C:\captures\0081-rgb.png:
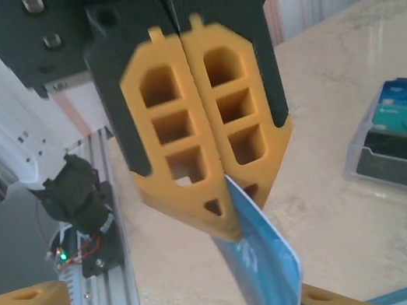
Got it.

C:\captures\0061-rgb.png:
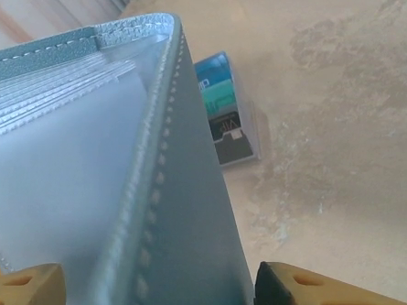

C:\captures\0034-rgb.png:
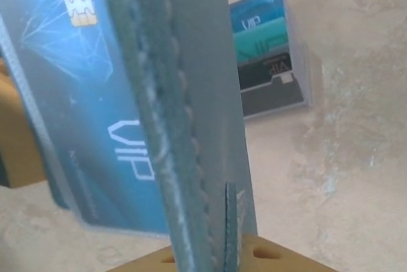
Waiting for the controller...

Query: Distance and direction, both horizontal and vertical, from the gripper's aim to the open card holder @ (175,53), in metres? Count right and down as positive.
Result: (-0.006, -0.056)
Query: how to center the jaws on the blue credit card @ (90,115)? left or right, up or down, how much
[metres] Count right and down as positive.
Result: (-0.039, -0.019)
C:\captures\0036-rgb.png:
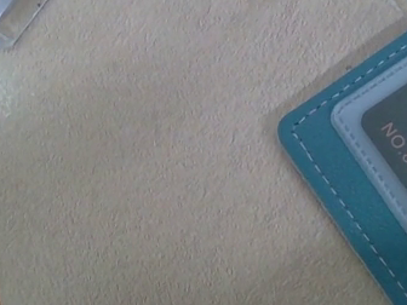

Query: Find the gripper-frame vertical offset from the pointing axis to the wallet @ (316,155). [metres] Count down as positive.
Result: -0.018
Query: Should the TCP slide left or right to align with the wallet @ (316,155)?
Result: right
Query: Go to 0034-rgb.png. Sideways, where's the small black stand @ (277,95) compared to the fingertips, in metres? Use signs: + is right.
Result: 0.056
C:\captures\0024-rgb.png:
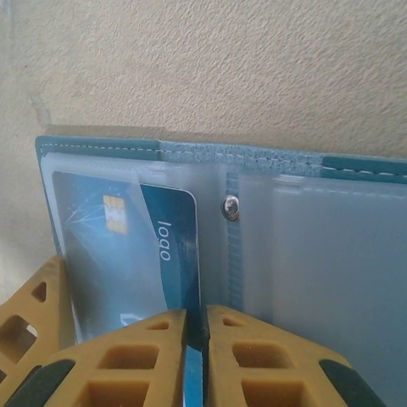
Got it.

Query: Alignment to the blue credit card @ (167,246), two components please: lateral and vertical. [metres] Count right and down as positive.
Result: (-0.008, -0.022)
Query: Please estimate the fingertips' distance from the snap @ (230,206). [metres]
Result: 0.037
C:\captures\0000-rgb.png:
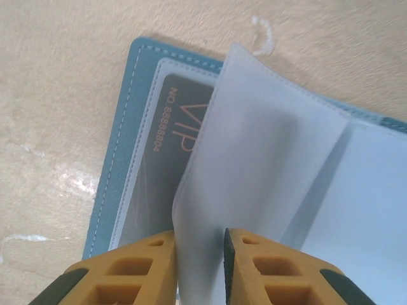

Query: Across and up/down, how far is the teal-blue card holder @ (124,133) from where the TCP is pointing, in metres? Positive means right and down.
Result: (-0.032, -0.034)
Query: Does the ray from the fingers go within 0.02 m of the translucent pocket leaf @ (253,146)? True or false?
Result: False
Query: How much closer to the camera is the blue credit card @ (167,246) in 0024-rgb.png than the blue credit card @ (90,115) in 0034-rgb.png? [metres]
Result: 0.028
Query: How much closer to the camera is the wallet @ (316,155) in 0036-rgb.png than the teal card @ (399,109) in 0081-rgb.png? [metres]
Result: 0.264
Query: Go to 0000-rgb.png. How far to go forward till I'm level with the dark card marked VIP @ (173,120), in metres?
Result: 0.022
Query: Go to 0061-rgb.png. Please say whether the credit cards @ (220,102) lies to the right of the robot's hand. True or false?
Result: True
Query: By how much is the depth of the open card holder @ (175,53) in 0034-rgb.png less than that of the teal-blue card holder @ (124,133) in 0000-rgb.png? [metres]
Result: 0.047
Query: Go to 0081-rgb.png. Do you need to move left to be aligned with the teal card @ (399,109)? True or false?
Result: False
